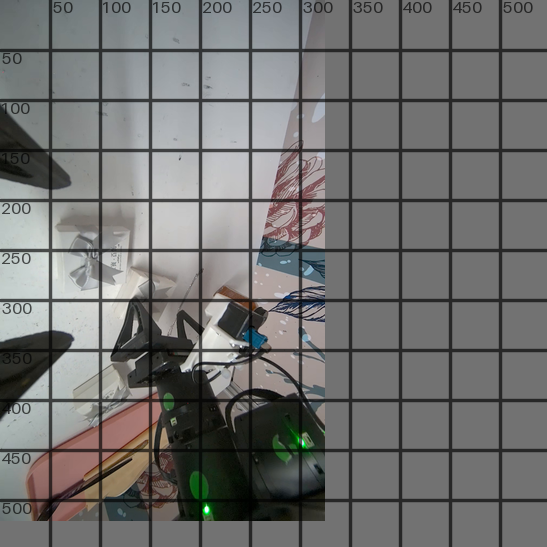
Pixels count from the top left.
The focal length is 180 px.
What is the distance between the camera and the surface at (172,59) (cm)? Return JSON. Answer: {"estimate_cm": 21.9}
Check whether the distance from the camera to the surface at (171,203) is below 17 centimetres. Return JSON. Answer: {"estimate": false}
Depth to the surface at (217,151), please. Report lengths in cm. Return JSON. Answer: {"estimate_cm": 30.3}
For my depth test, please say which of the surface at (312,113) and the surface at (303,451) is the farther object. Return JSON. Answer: {"estimate": "surface at (312,113)"}
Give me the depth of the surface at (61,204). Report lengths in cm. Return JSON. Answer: {"estimate_cm": 21.0}
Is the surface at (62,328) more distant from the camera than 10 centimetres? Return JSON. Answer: {"estimate": true}
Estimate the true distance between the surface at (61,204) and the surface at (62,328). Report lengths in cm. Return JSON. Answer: {"estimate_cm": 17.4}
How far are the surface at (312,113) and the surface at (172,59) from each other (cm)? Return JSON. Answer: {"estimate_cm": 30.2}
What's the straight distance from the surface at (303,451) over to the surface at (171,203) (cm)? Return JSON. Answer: {"estimate_cm": 29.0}
